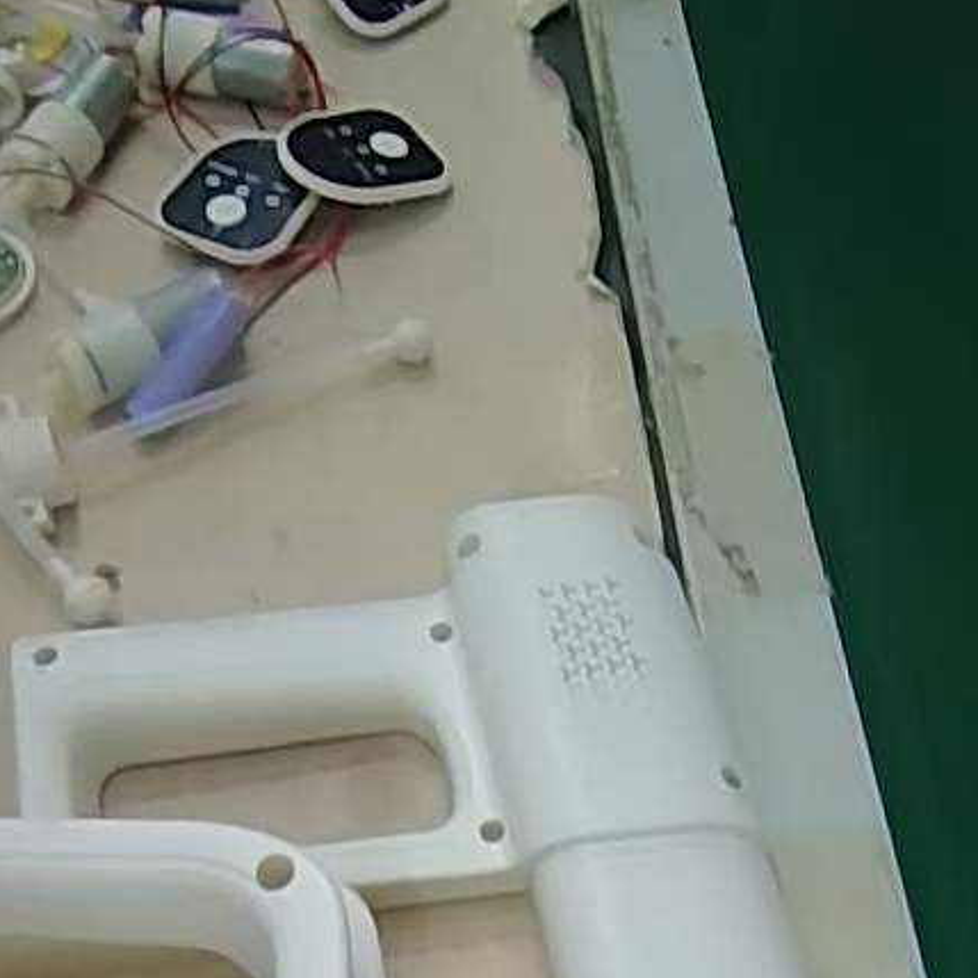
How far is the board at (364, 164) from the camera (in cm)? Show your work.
Opposite edges: (283, 170), (441, 155)
Actual size ≈ 5.5 cm
Size in the image = √((441 − 283)² + (170 − 155)²) = 159 px
Focal length ≈ 1310 px
Depth = focal length × actual size / size in the image = 1310 × 5.5 / 159 = 45.3 cm
